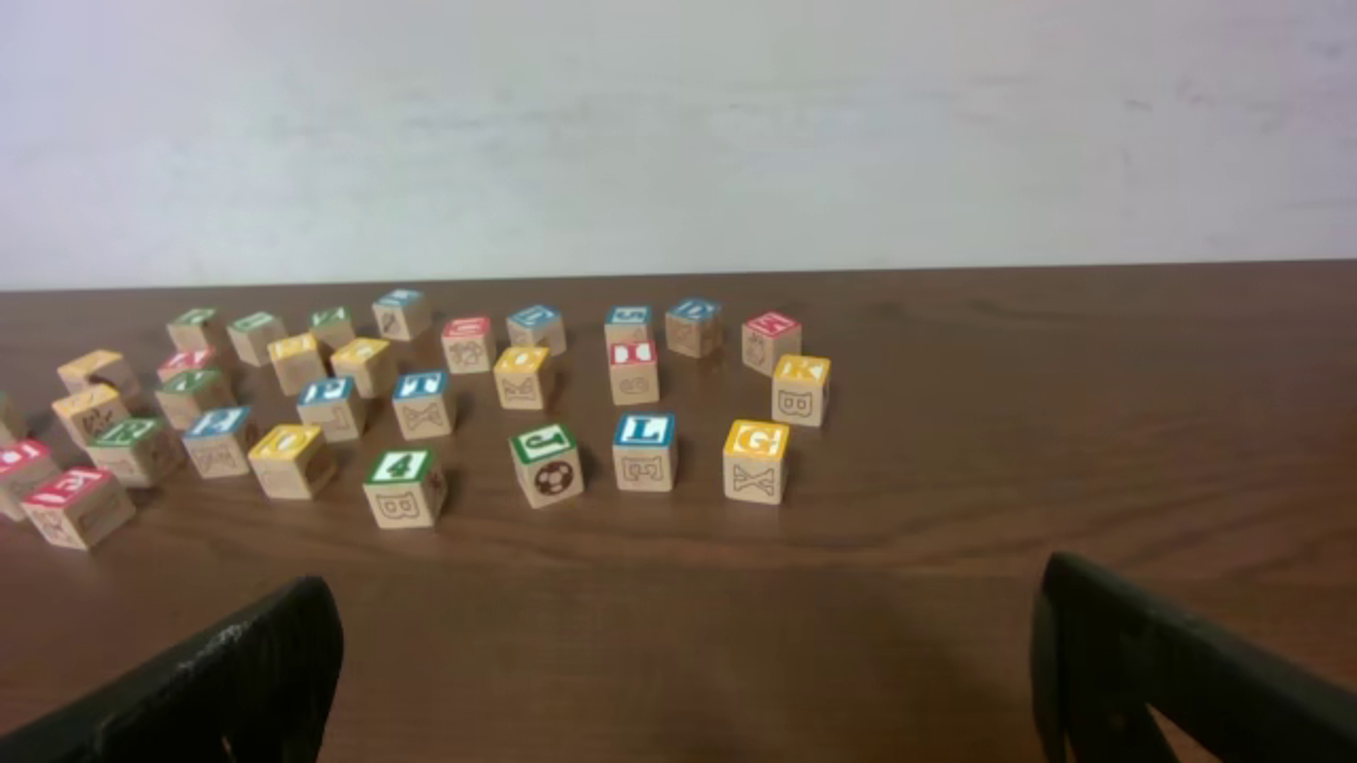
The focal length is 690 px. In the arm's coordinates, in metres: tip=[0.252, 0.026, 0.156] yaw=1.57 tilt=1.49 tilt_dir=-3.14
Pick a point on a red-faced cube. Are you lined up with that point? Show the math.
Red-faced cube: pixel (77, 507)
Going straight down, the gripper lands: below the image
Error right in the image ≈ -0.319 m
Error up in the image ≈ 0.207 m
Image right, in the arm's axes = (cos(yaw), sin(yaw)) = (cos(1.57), sin(1.57)) = (0.001, 1.000)
Image up, in the arm's axes = (-sin(yaw), cos(yaw)) = (-1.000, 0.001)
Move = error right × image right + error up × image up = -0.319 × (0.001, 1.000) + 0.207 × (-1.000, 0.001) = (-0.207, -0.319) m
Target = tip + move = (0.252, 0.026) + (-0.207, -0.319) = (0.045, -0.293) m
Distance to move = √((-0.207)² + (-0.319)²) = 0.380 m
Lined up (within 0.02 m)? 0.380 ≥ 0.02, so no
